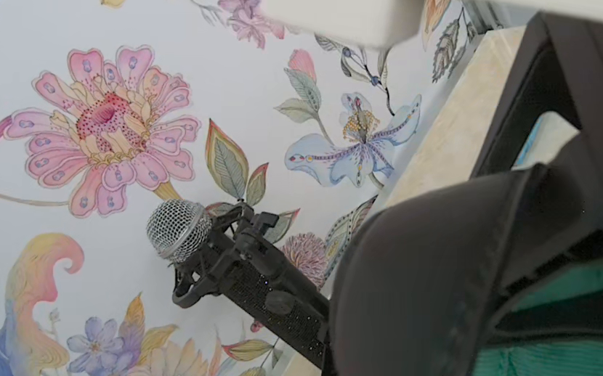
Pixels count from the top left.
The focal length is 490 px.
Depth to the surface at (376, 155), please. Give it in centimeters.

Approximately 65.3 cm

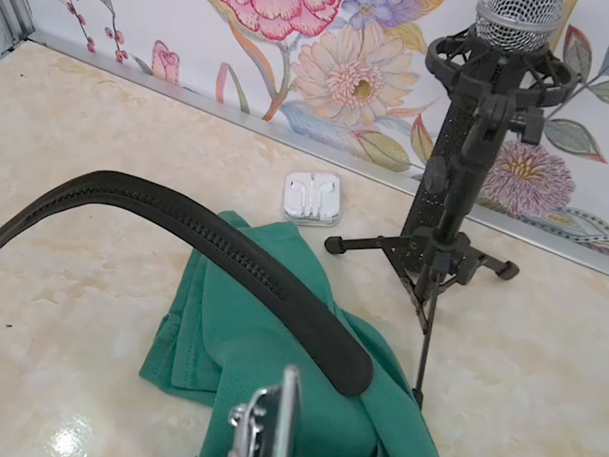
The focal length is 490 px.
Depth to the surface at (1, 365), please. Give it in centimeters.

Approximately 39.1 cm

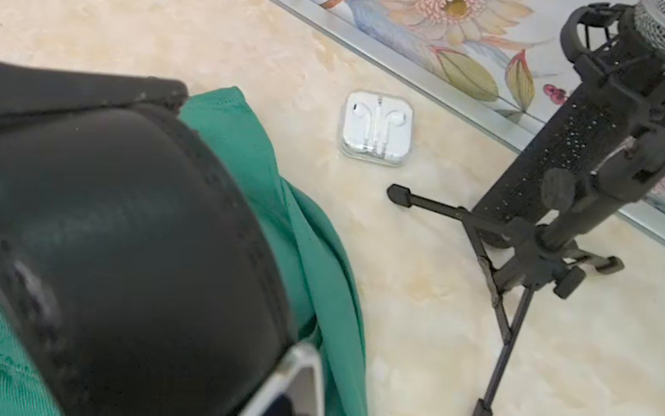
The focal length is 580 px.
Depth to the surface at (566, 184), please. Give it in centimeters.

Approximately 35.3 cm

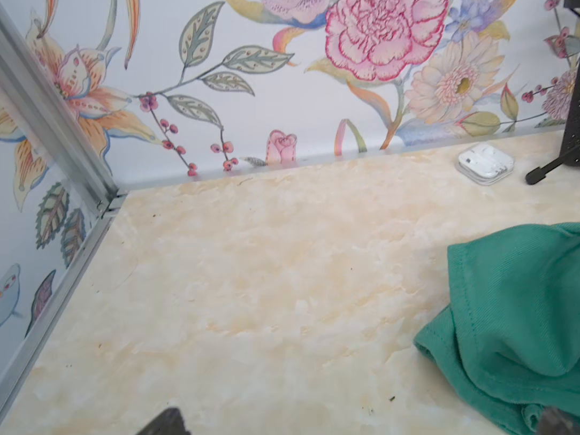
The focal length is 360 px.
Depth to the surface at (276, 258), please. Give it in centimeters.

Approximately 41.0 cm

